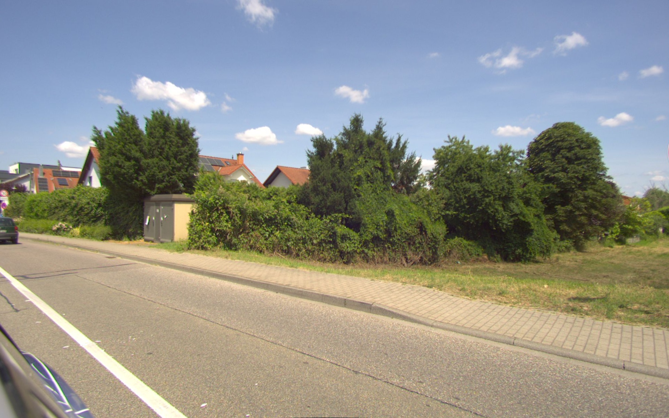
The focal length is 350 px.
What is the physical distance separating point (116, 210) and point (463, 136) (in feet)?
85.0

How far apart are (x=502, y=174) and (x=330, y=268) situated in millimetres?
15294

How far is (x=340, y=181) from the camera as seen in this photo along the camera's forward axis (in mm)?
17515

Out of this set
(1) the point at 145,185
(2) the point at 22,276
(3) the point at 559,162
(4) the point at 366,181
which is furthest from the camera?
(3) the point at 559,162

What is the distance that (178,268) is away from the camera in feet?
30.7

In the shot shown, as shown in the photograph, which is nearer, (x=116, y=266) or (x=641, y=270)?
(x=116, y=266)

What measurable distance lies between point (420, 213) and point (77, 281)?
1667cm

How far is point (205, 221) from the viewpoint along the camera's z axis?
12767 mm

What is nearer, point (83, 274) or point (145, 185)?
point (83, 274)

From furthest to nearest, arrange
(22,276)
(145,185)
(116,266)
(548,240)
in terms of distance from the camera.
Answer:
1. (548,240)
2. (145,185)
3. (116,266)
4. (22,276)

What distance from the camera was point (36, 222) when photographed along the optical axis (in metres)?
28.5

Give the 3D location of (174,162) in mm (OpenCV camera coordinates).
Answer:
(-7390, -2098, 16565)

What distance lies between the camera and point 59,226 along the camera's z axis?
898 inches

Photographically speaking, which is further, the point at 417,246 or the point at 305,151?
the point at 305,151

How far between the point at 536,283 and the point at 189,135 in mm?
18500

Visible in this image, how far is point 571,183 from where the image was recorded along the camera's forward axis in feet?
102

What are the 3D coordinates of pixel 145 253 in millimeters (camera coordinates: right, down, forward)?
(-6584, 1607, 12467)

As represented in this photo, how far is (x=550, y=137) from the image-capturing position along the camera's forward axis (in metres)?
33.1

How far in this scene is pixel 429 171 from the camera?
3152 centimetres

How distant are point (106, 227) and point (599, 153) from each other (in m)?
40.2

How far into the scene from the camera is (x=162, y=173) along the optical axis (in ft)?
53.5

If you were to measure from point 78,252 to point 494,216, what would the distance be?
2308cm

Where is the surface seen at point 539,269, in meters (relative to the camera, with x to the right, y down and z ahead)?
(13.05, 3.72, 21.62)
